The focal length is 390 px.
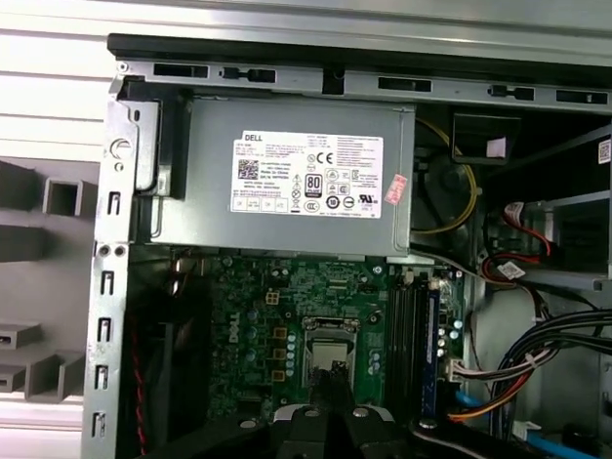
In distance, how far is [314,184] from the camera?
196 millimetres

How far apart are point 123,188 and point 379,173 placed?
0.12 meters

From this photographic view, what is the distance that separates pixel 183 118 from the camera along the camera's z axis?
7.59 inches

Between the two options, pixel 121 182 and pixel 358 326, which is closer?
pixel 121 182

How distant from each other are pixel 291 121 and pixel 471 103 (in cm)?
9.0

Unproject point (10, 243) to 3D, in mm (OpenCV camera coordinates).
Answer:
(-237, 11, 307)

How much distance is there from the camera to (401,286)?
325 millimetres

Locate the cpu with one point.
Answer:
(326, 354)

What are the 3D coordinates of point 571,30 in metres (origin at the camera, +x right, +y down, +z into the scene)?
(0.249, -0.186, 0.359)

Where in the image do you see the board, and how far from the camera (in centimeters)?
(259, 327), 32.9 centimeters

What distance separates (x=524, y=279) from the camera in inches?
10.37

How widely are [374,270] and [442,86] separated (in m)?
0.18

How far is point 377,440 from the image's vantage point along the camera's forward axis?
9.5cm

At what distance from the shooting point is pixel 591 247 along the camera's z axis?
335 mm

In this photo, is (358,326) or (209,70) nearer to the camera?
(209,70)

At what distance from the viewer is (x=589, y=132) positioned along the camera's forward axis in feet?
0.72

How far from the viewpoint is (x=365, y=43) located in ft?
1.18

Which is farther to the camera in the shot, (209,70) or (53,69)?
(53,69)

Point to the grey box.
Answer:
(298, 239)

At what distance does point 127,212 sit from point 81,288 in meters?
0.21
